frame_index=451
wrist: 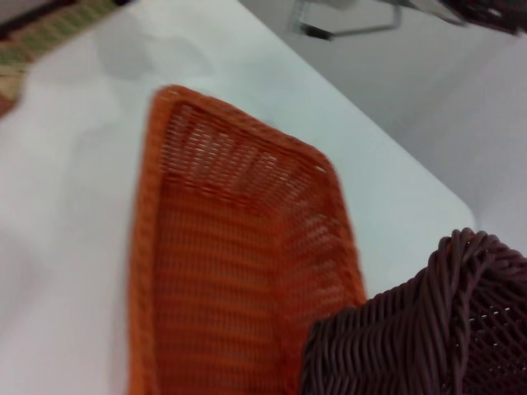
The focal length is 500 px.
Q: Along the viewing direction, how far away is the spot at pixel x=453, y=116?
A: About 47.5 inches
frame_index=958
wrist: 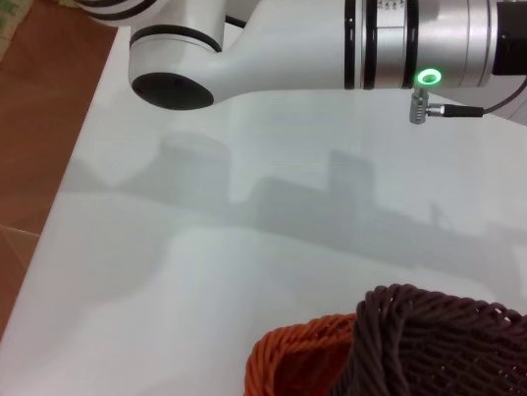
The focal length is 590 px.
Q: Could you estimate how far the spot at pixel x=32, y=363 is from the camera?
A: About 15.3 inches
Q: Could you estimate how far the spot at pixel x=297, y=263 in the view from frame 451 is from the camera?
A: About 18.9 inches
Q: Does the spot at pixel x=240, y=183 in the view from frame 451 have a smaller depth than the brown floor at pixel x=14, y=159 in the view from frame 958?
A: Yes
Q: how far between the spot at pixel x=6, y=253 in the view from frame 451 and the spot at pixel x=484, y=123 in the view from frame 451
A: About 38.2 inches
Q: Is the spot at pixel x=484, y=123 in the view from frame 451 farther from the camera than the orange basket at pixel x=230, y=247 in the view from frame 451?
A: Yes
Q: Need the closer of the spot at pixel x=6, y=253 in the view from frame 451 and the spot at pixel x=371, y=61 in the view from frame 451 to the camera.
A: The spot at pixel x=6, y=253 in the view from frame 451
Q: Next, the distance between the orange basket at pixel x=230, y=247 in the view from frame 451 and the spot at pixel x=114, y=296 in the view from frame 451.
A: About 4.8 inches
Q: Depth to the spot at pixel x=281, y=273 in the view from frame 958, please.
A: About 19.2 inches
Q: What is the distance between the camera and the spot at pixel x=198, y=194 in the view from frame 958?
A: About 19.9 inches
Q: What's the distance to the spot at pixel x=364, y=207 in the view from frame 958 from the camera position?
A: About 22.0 inches
